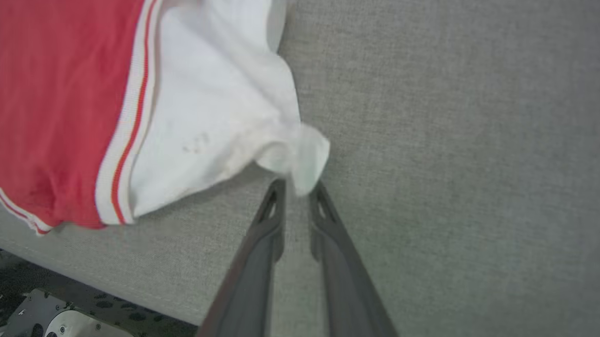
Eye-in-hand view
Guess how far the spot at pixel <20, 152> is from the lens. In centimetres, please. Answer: 14.2 centimetres
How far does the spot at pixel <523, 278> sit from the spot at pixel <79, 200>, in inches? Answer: 9.7 inches
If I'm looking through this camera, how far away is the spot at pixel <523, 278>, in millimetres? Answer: 125 millimetres
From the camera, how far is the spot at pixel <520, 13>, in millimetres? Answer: 133 millimetres
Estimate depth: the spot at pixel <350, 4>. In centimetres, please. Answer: 13.5 centimetres
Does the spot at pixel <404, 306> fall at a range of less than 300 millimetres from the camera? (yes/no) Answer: Yes
